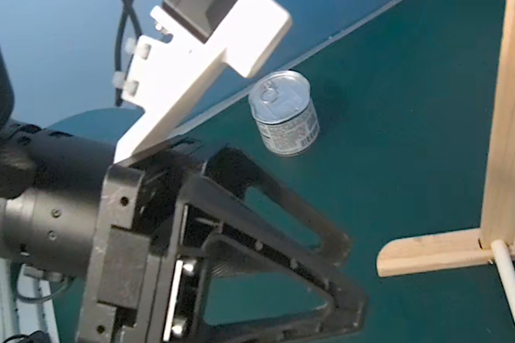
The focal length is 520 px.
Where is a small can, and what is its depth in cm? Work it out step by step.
Location: (284, 112)
Edges: (255, 121), (314, 107)
Span in the image = √((314 - 255)² + (121 - 107)²) = 61 px
Actual span ≈ 7.0 cm
Distance = focal length · actual span / span in the image = 520 · 7.0 / 61 = 59.7 cm
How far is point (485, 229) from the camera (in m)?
0.46
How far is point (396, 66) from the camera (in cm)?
66.7
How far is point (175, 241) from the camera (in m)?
0.20
